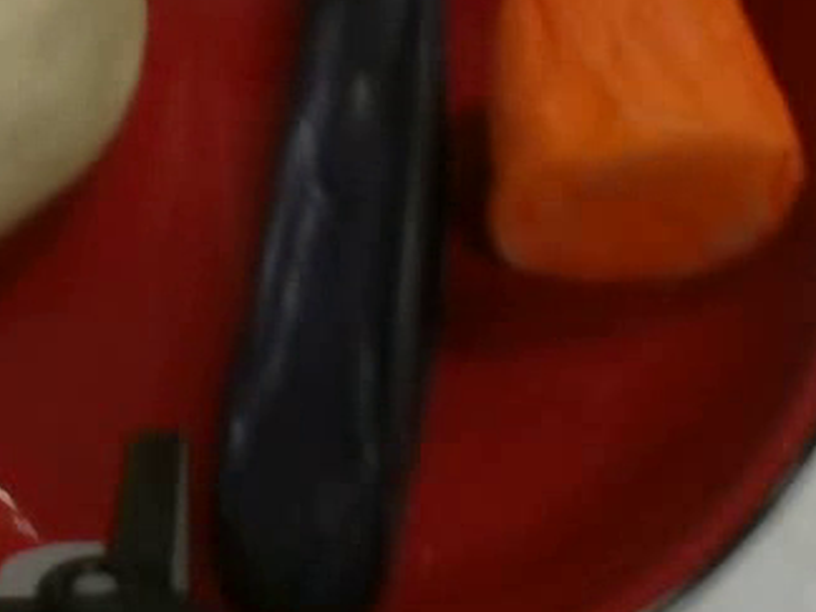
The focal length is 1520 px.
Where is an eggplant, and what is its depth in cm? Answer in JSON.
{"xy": [336, 351], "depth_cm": 28.4}
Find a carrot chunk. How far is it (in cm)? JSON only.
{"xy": [643, 132], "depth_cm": 26.3}
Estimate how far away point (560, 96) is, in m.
0.270
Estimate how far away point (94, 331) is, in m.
0.331
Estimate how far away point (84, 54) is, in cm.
30.6
